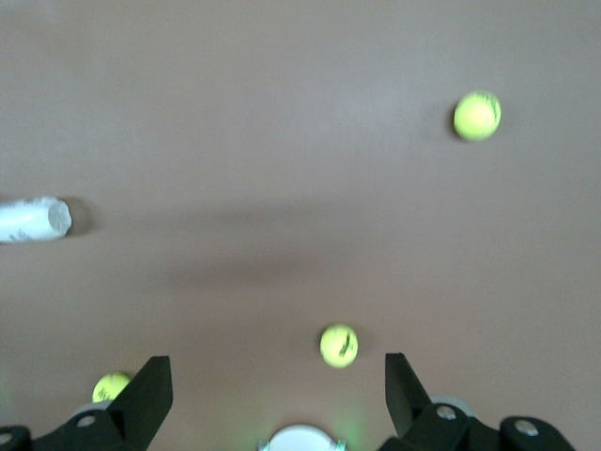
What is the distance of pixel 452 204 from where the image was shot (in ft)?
2.063

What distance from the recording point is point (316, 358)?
710 mm

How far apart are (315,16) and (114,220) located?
19.85 inches

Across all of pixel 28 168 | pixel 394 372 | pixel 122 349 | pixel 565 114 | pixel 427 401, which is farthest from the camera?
pixel 122 349

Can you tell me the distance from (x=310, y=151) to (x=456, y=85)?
0.856 feet

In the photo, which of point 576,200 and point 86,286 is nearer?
point 576,200

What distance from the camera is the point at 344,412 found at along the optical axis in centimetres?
73.3

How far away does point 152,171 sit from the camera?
650 mm

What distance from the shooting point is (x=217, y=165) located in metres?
0.640

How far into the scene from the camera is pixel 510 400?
703mm

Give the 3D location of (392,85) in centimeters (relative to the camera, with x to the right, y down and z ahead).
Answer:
(14.6, -23.1, 59.3)

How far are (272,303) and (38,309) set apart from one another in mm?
480

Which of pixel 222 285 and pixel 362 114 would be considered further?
pixel 222 285

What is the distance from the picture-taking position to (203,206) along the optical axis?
658 millimetres

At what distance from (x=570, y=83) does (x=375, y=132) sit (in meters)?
0.315

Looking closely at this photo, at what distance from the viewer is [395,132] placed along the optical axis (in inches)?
23.96

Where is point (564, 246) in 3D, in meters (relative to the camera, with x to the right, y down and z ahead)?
(0.461, 0.035, 0.632)
